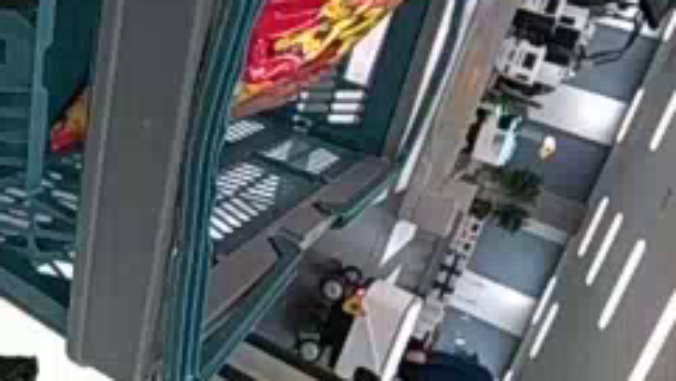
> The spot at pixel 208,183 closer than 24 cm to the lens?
Yes.
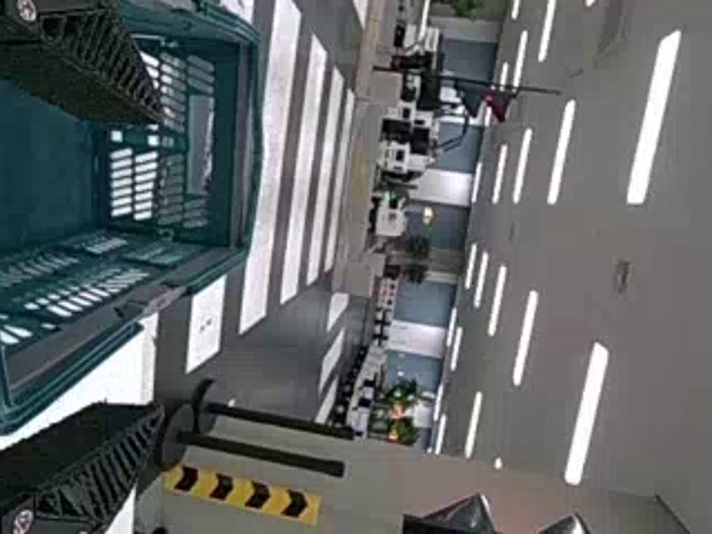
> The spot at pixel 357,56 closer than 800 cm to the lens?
Yes.
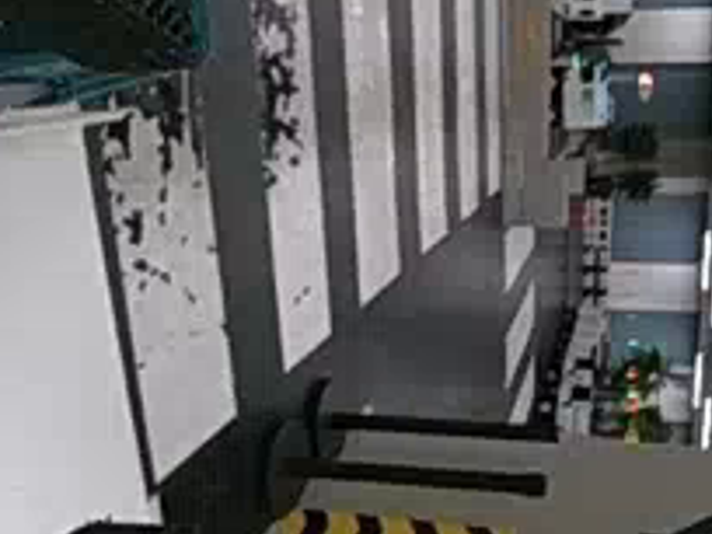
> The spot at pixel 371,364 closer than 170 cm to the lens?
No.
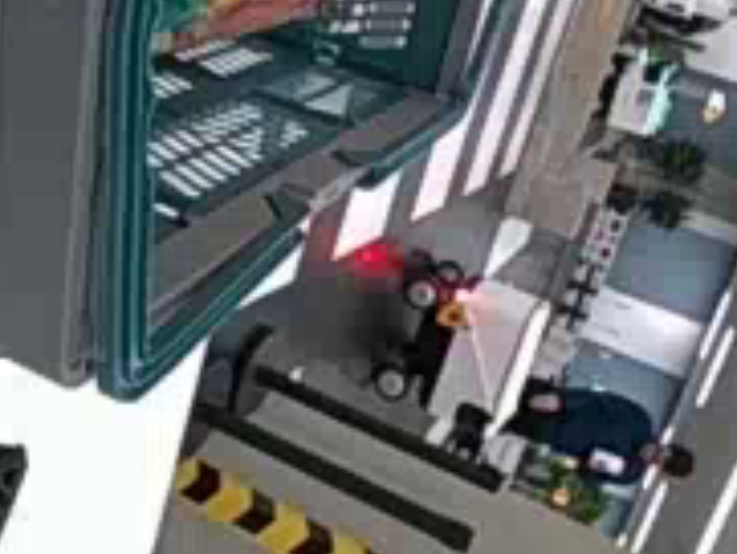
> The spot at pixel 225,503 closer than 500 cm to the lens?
Yes.
